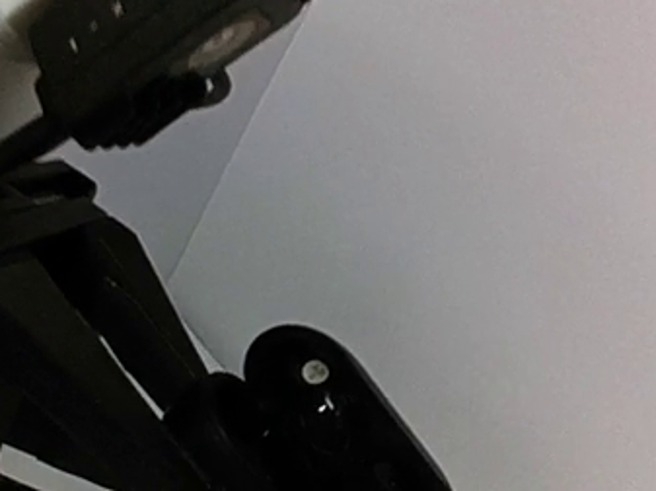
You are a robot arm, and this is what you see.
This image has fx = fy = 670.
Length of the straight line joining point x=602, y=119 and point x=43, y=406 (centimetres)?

~51.9 centimetres

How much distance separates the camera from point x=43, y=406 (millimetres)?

~107 millimetres

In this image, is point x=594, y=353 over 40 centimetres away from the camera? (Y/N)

Y

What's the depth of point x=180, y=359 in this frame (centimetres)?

~14.4 centimetres

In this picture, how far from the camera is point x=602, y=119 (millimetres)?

~524 millimetres

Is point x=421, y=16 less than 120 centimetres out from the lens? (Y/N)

Y

